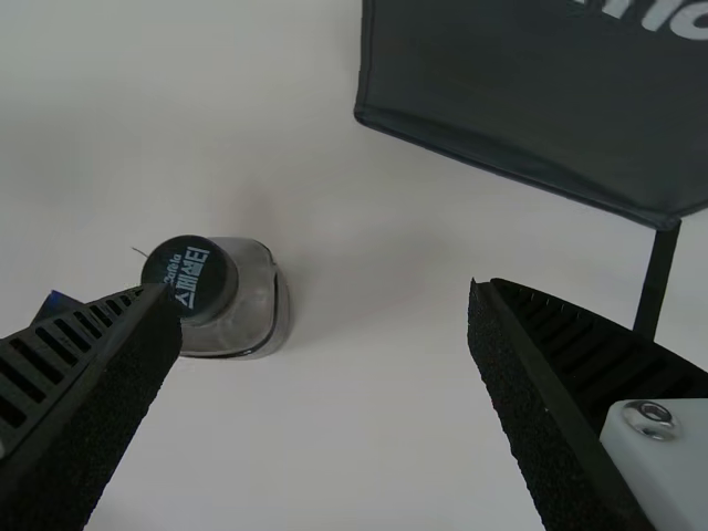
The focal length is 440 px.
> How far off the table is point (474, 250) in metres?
Roughly 0.000 m.
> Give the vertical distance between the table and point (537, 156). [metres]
Roughly 0.040 m.
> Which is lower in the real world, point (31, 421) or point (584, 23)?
Point (584, 23).
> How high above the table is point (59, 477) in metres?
Roughly 0.276 m.
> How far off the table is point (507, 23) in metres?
Roughly 0.156 m.
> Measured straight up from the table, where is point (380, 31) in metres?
Roughly 0.108 m.
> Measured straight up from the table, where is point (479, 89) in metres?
Roughly 0.093 m.
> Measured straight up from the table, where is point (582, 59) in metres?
Roughly 0.150 m.
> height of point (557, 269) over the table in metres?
Roughly 0.000 m.
